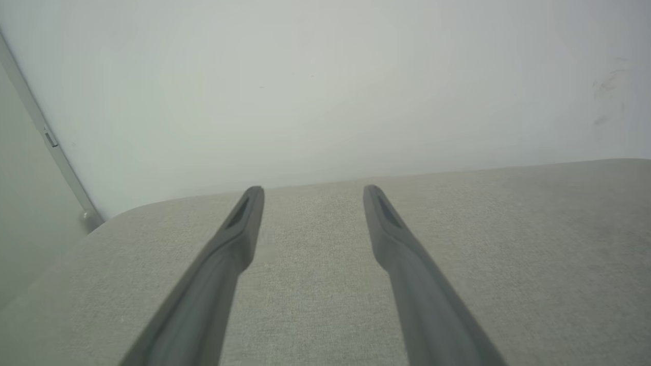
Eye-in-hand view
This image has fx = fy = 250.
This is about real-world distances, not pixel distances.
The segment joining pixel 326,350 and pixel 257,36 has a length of 57.0 centimetres.
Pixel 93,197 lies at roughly 71.9 centimetres from the camera.
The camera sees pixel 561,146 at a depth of 65.0 centimetres.
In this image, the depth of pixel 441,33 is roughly 52.2 centimetres.
